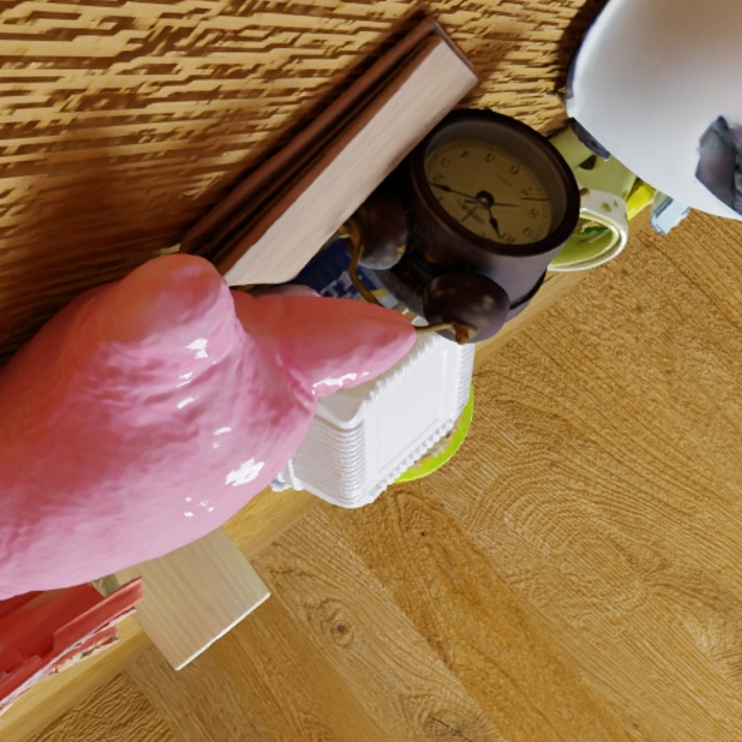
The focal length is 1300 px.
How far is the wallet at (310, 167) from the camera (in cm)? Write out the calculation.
Edge pixels: (221, 273), (458, 47)
True size ≈ 11.4 cm
Size in pixels = √((458 − 221)² + (273 − 47)²) = 327 px
Distance from the camera = focal length × true size / size in pixels = 1300 × 11.4 / 327 = 45.3 cm
